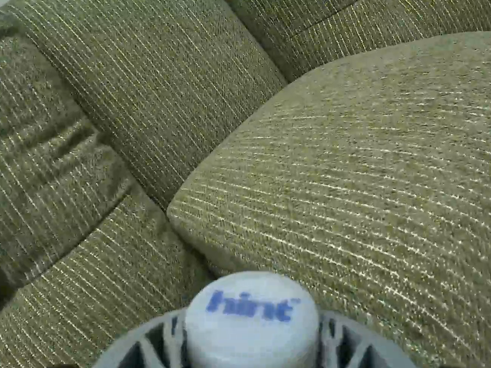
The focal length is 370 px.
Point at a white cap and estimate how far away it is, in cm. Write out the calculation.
Position in the image: (251, 323)
Endpoints: (186, 338), (318, 338)
Size in pixels = 318 - 186 = 132 px
True size ≈ 3.6 cm
Depth = focal length * true size / size in pixels = 370 * 3.6 / 132 = 10.1 cm
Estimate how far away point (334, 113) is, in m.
0.308
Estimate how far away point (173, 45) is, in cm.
49.2
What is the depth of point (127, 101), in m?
0.465
